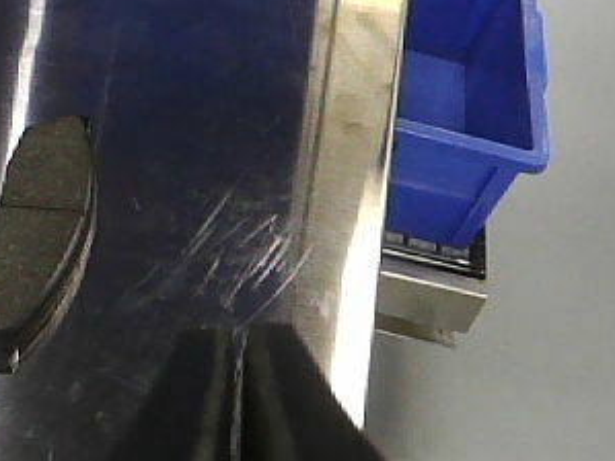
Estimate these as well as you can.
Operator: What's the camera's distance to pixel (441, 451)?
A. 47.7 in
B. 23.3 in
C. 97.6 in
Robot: A
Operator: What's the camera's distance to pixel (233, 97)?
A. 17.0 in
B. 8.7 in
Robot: A
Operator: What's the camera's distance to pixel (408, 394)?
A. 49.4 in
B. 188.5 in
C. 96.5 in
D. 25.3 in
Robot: A
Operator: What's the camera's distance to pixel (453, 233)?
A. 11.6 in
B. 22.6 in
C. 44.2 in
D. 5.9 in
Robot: C
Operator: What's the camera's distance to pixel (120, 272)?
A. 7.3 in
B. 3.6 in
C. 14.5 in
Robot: C
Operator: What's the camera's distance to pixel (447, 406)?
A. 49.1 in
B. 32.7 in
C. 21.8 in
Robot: A
